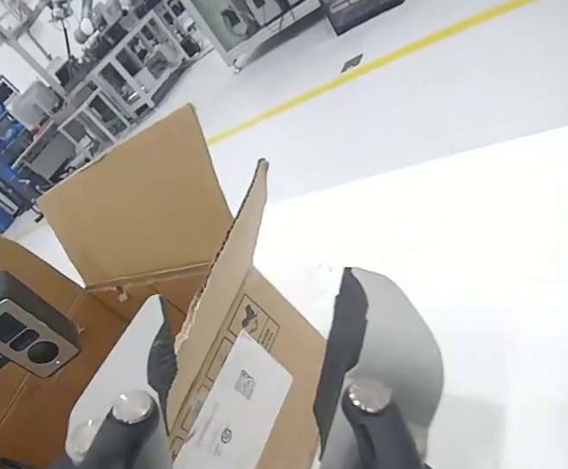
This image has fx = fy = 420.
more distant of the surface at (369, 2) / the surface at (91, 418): The surface at (369, 2).
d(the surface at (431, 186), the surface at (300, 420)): 0.31 meters.
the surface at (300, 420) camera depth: 0.34 meters.
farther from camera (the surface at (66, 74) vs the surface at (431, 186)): The surface at (66, 74).
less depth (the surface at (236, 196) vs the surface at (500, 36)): The surface at (500, 36).
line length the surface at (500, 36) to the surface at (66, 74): 5.23 meters.
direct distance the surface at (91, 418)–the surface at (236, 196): 2.25 meters.
